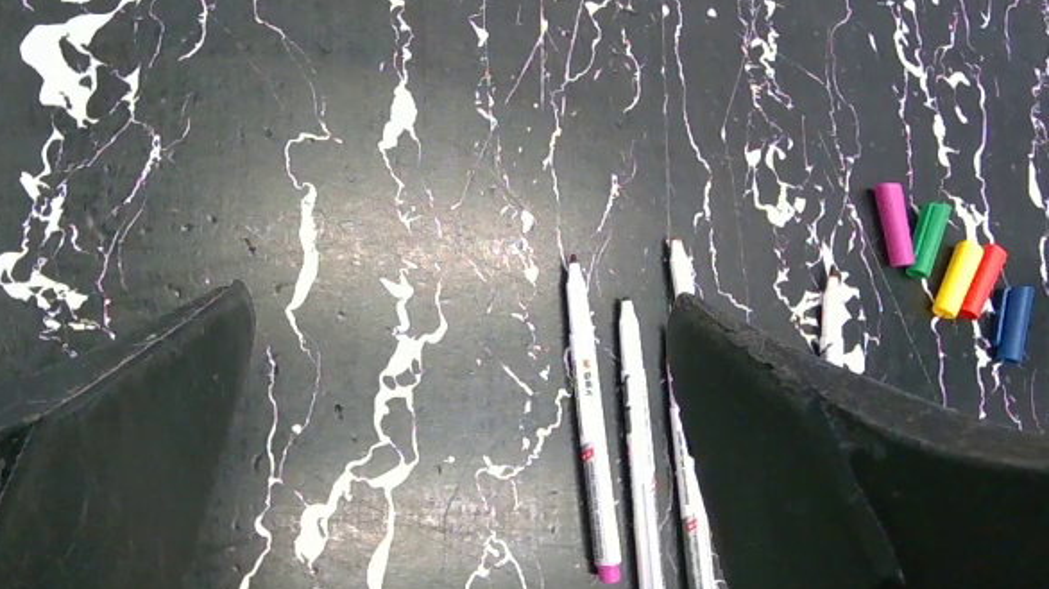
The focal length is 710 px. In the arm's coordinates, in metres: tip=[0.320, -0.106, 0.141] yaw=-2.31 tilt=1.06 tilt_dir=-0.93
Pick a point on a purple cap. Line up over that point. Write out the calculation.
Purple cap: pixel (892, 201)
Spot straight below the gripper: (352, 316)
Offset right in the picture ≈ 0.267 m
Offset up in the picture ≈ 0.061 m
Picture right, in the arm's axes = (cos(yaw), sin(yaw)) = (cos(-2.31), sin(-2.31)) = (-0.674, -0.739)
Picture up, in the arm's axes = (-sin(yaw), cos(yaw)) = (0.739, -0.674)
Move = offset right × picture right + offset up × picture up = 0.267 × (-0.674, -0.739) + 0.061 × (0.739, -0.674) = (-0.135, -0.238) m
Goal = tip + move = (0.320, -0.106) + (-0.135, -0.238) = (0.185, -0.344) m
Distance to move = √((-0.135)² + (-0.238)²) = 0.274 m
Lined up before moving (within 0.02 m)? 0.274 ≥ 0.02, so no
